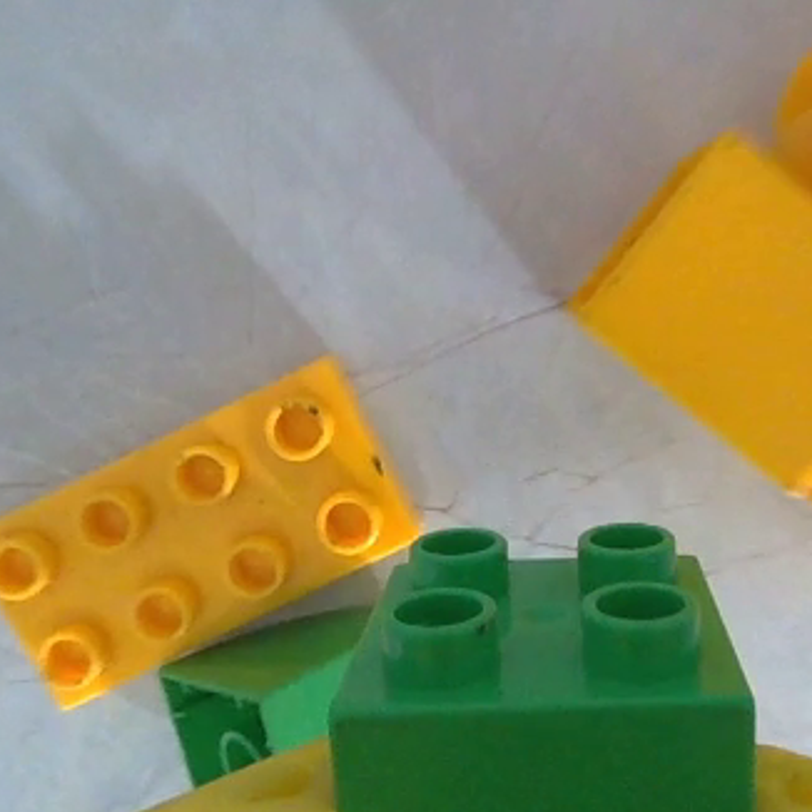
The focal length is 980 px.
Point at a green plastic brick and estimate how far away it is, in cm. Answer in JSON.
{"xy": [544, 713], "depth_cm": 7.0}
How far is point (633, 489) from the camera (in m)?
0.16
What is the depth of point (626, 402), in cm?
16.0
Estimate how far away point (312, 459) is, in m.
0.15
